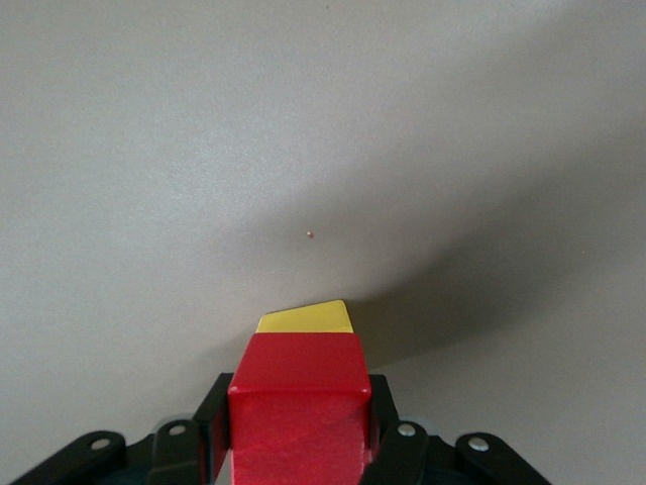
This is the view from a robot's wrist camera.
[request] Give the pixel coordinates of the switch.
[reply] No switch in this image.
[request] Point to the red block.
[reply] x=298, y=404
[request] Point to the yellow block, then give the depth in millimetres.
[reply] x=306, y=318, 211 mm
